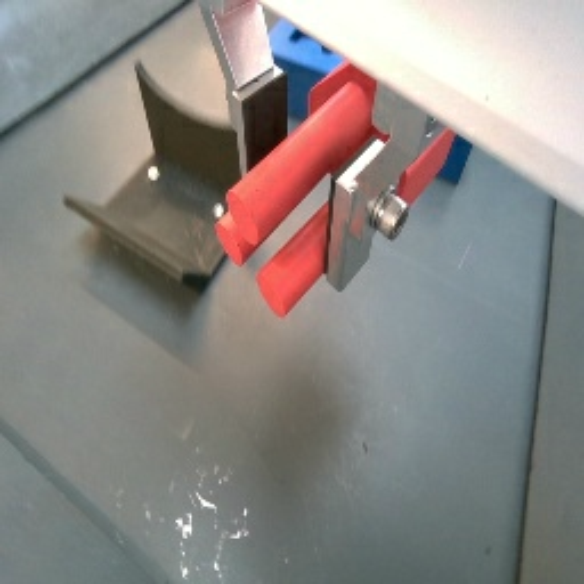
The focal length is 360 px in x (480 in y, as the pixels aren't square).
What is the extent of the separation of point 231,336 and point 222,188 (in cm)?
11.7

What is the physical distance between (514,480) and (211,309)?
23.0 cm

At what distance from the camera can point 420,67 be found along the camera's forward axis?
6.6cm

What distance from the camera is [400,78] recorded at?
71 mm

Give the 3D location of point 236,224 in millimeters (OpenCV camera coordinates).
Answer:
(-17, -17, 123)

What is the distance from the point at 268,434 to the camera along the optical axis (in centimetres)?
23.9

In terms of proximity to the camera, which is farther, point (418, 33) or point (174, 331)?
point (174, 331)

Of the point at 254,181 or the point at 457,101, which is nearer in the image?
the point at 457,101

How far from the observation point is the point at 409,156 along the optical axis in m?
0.10

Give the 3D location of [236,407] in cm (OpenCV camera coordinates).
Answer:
(-3.4, 6.0, 24.7)

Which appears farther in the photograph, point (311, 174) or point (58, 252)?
point (58, 252)

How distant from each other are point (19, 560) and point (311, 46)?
392 millimetres

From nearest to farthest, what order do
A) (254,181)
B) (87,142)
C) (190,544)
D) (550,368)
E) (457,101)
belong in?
(457,101) < (254,181) < (190,544) < (550,368) < (87,142)

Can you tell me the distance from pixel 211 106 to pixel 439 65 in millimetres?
385

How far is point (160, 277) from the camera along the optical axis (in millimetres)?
296

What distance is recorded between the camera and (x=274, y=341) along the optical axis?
0.891ft

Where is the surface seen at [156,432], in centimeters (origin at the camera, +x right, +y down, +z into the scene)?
(-8.7, 7.1, 23.7)

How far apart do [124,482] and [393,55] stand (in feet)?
0.76

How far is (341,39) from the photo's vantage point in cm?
7.7

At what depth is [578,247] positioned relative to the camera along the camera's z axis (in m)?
0.30

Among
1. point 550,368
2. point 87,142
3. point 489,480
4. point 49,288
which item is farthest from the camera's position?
point 87,142

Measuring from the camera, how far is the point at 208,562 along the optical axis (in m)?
0.20

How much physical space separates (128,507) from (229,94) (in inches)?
7.51
